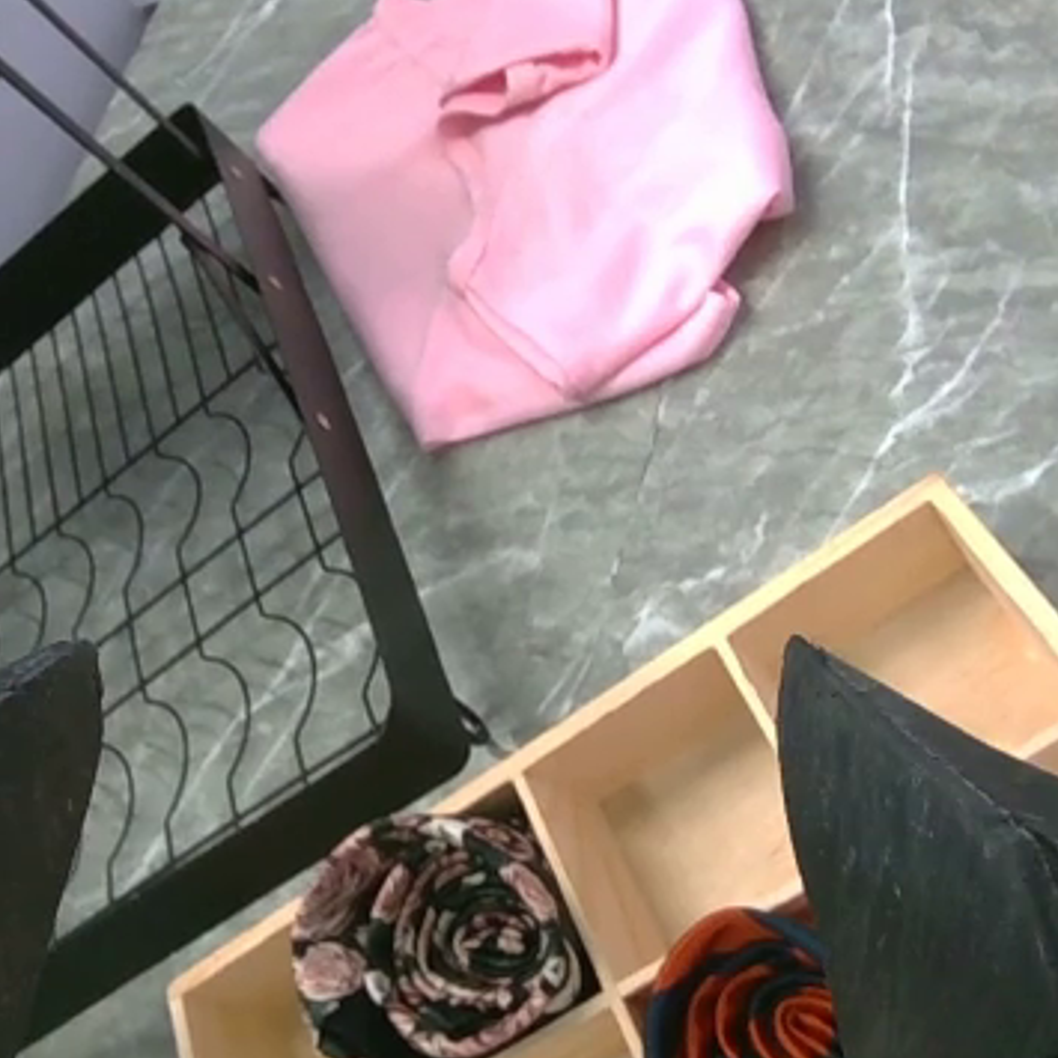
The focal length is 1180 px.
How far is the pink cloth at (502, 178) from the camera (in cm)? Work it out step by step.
Real size ≈ 22.4 cm
Edges: (329, 272), (751, 45)
Size in the image = sqrt((751 - 329)^2 + (272 - 45)^2) = 479 px
Depth = focal length * real size / size in the image = 1180 * 22.4 / 479 = 55.2 cm
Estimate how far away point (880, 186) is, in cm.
44.7
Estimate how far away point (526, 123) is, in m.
0.540
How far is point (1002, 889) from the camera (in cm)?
8.3
